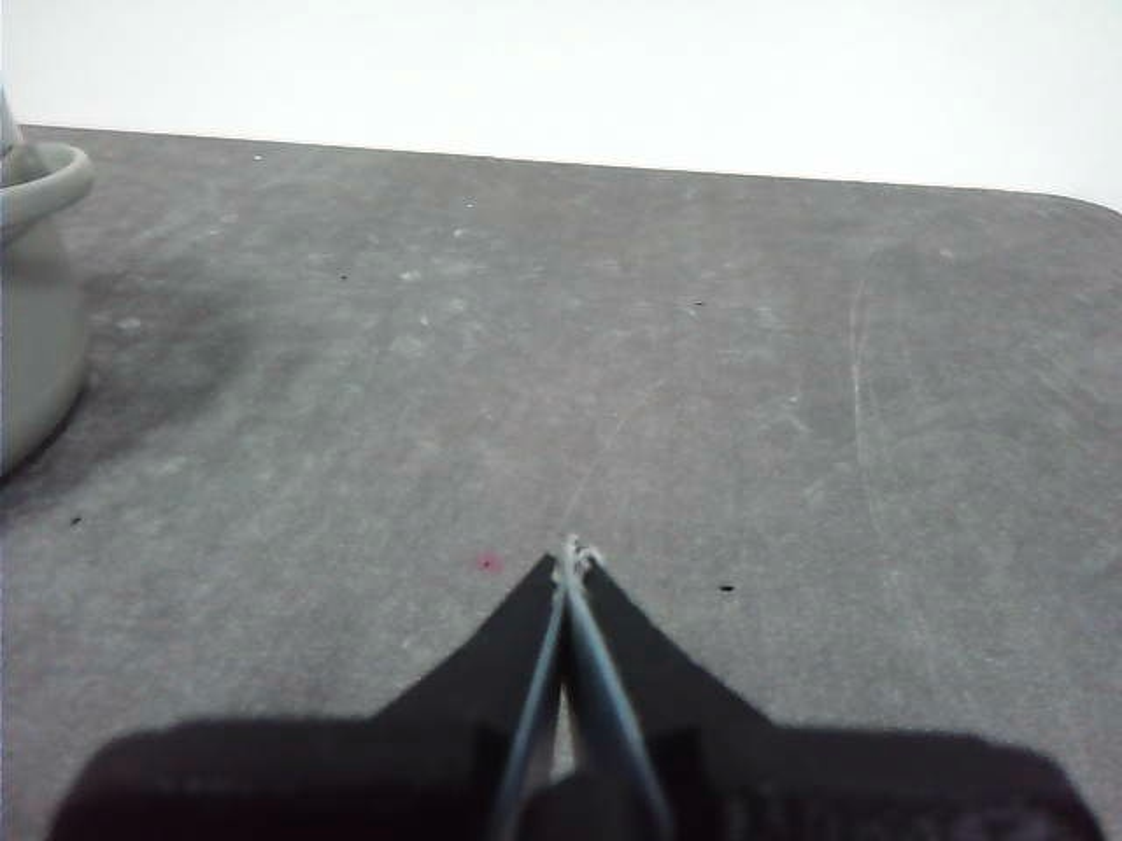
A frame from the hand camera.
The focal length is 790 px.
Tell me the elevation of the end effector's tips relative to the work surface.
about 0.117m
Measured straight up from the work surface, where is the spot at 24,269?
about 0.087m
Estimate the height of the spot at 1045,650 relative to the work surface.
about 0.000m
